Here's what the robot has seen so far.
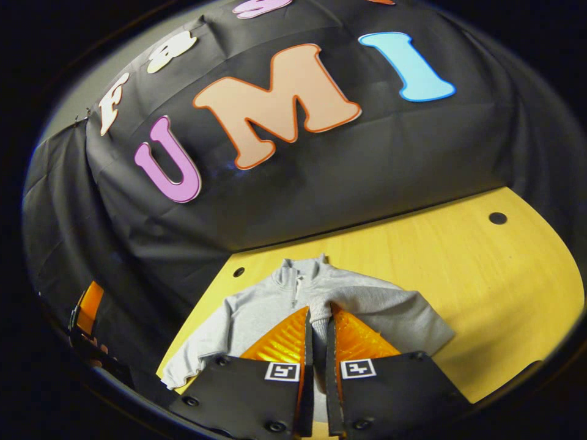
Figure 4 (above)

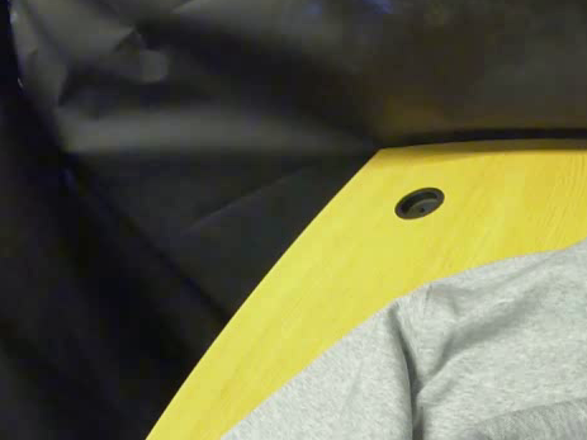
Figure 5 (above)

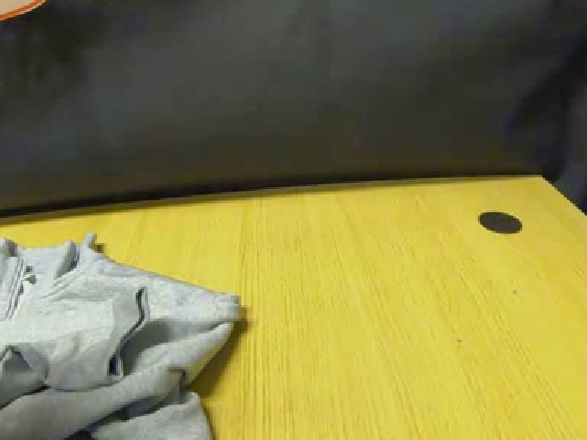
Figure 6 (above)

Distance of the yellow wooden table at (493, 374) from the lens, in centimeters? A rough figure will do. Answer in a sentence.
The camera is separated from the yellow wooden table at (493, 374) by 35 centimetres.

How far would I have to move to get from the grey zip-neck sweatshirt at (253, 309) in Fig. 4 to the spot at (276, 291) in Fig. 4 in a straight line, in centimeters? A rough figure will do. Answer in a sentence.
The grey zip-neck sweatshirt at (253, 309) in Fig. 4 and the spot at (276, 291) in Fig. 4 sit about 8 centimetres from each other.

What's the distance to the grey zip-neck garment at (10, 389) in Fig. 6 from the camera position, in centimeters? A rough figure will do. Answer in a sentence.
The grey zip-neck garment at (10, 389) in Fig. 6 is at a depth of 29 centimetres.

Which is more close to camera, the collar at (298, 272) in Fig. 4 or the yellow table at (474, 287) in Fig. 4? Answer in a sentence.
Comparing the collar at (298, 272) in Fig. 4 with the yellow table at (474, 287) in Fig. 4, the nearer to the camera is the yellow table.

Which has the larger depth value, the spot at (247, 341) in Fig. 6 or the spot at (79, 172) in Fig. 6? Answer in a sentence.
Between the spot at (79, 172) in Fig. 6 and the spot at (247, 341) in Fig. 6, the one that lies farther from the camera is the spot at (79, 172) in Fig. 6.

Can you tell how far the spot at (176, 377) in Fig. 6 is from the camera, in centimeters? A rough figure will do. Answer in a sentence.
Looking through the camera, the spot at (176, 377) in Fig. 6 is about 31 centimetres away.

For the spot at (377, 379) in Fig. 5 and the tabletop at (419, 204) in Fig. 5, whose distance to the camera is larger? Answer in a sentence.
Of the spot at (377, 379) in Fig. 5 and the tabletop at (419, 204) in Fig. 5, the more remote from the camera is the tabletop at (419, 204) in Fig. 5.

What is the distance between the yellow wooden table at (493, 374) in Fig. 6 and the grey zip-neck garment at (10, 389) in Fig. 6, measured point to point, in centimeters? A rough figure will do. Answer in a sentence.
The yellow wooden table at (493, 374) in Fig. 6 and the grey zip-neck garment at (10, 389) in Fig. 6 are 37 centimetres apart.

